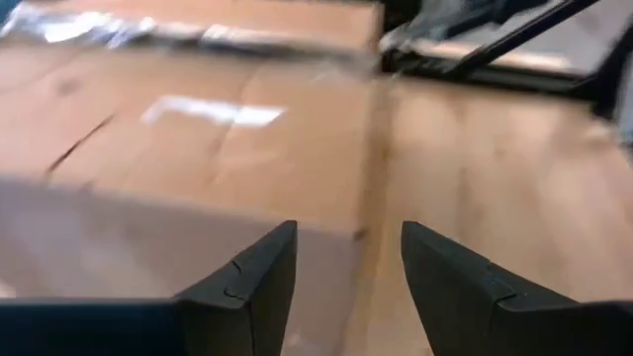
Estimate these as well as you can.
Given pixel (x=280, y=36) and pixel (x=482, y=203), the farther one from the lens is pixel (x=482, y=203).
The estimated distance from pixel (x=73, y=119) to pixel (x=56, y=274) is 10.7 cm.
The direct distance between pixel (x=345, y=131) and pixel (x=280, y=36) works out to 11.6 cm.
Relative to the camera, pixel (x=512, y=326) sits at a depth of 5.3 cm.
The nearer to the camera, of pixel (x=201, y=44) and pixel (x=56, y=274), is pixel (x=56, y=274).
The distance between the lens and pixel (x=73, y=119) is 19.5 cm.
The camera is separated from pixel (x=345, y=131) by 19.3 cm.
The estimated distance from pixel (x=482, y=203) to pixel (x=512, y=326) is 35.5 cm.
